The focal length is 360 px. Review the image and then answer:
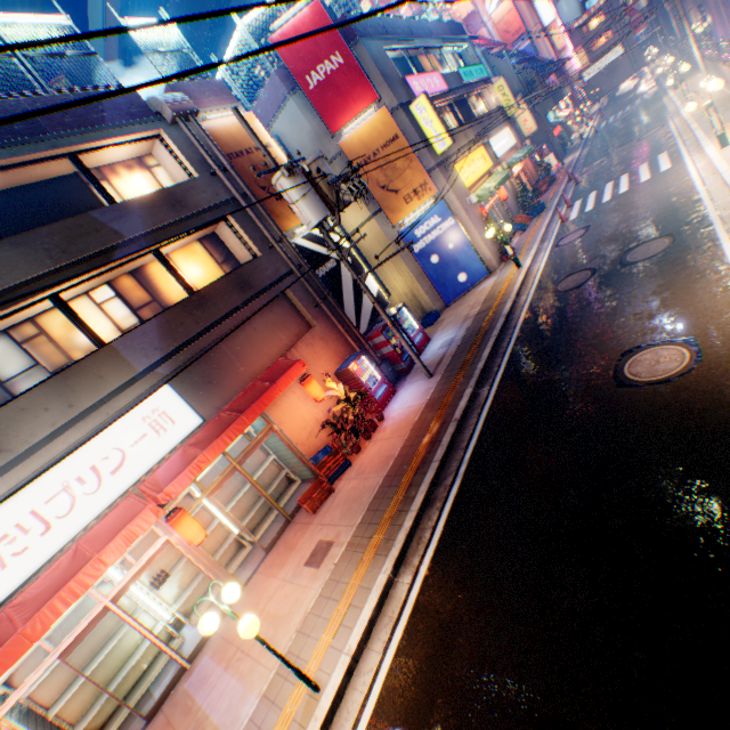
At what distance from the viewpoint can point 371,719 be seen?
16.7 ft

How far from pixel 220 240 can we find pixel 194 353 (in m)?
4.87

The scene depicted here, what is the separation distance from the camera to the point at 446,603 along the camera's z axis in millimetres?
5766

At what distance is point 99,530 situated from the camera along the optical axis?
7.52m

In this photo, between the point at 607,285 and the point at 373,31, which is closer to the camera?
the point at 607,285

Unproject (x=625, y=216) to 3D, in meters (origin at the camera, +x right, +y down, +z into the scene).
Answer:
(9.99, -5.71, 13.99)

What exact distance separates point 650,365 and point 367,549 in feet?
22.1

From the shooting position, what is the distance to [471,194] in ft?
58.7

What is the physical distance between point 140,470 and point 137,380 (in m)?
2.18

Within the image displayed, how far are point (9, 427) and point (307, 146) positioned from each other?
1529cm

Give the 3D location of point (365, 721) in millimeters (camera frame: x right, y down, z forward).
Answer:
(8, 4990, 5109)

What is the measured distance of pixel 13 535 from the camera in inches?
279

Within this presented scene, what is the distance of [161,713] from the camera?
757 centimetres

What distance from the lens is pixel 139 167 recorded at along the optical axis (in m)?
11.6

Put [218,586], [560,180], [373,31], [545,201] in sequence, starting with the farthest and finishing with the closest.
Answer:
[560,180]
[545,201]
[373,31]
[218,586]

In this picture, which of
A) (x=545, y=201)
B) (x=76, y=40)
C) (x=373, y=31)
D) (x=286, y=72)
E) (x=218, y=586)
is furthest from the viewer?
(x=545, y=201)

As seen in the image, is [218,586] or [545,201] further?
[545,201]

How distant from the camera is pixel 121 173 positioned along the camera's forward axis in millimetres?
11172

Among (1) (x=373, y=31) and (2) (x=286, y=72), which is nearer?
(2) (x=286, y=72)

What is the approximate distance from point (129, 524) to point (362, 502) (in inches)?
198

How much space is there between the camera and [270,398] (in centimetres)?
1014

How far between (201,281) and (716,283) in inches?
532

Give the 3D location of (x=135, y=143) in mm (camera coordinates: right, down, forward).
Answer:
(-6838, -6600, 10859)
